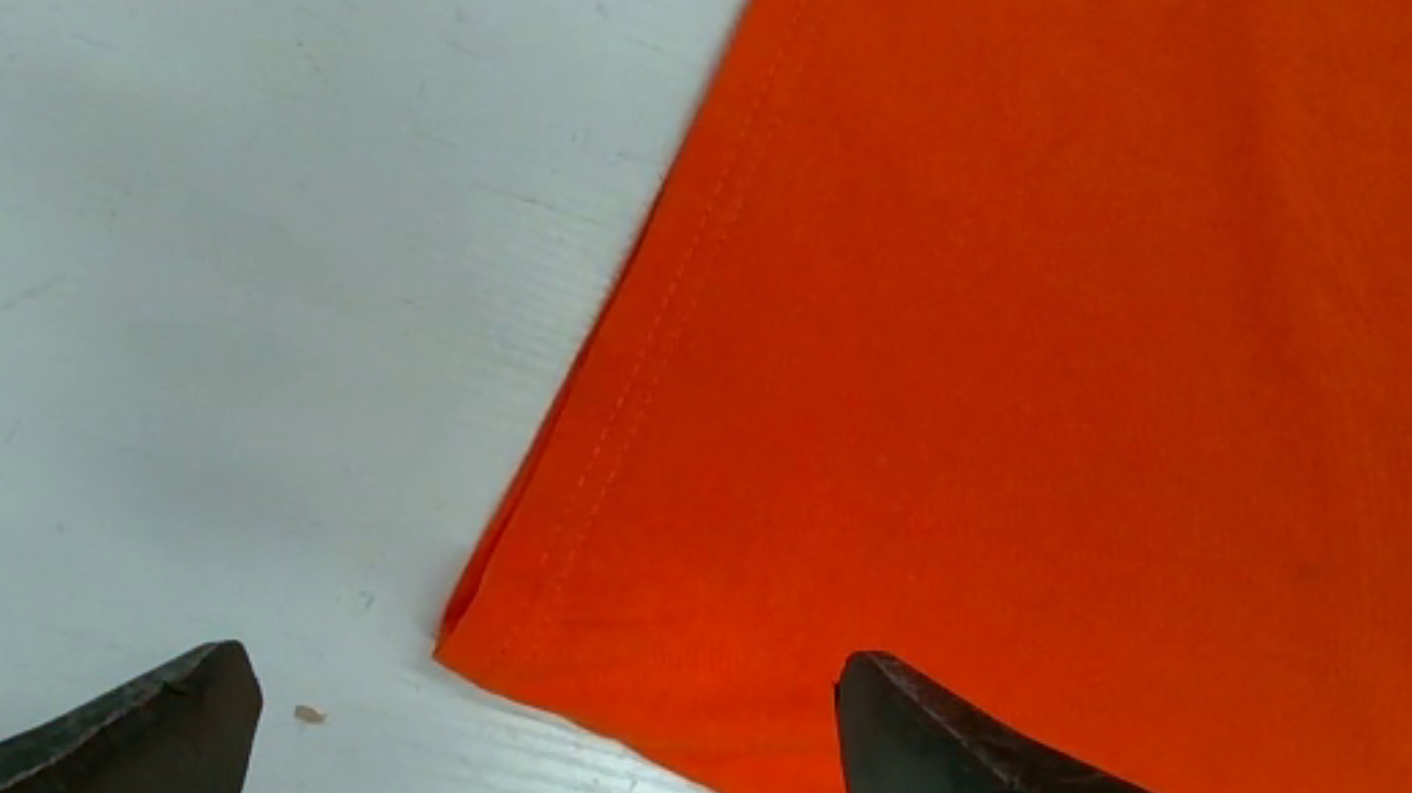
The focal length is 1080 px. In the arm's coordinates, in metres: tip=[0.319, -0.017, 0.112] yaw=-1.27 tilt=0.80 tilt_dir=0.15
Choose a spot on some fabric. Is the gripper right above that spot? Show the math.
Fabric: at (1027, 362)
Where the gripper would land: (494, 586)
Gap right in the image ≈ 0.125 m
Gap up in the image ≈ 0.051 m
Image right, in the arm's axes = (cos(yaw), sin(yaw)) = (cos(-1.27), sin(-1.27)) = (0.296, -0.955)
Image up, in the arm's axes = (-sin(yaw), cos(yaw)) = (0.955, 0.296)
Move = gap right * image right + gap up * image up = 0.125 * (0.296, -0.955) + 0.051 * (0.955, 0.296) = (0.086, -0.104) m
Goal = tip + move = (0.319, -0.017) + (0.086, -0.104) = (0.405, -0.121) m
Length of the move = sqrt(0.086^2 + (-0.104)^2) = 0.135 m
Lined up (within 0.02 m)? 0.135 >= 0.02, so no
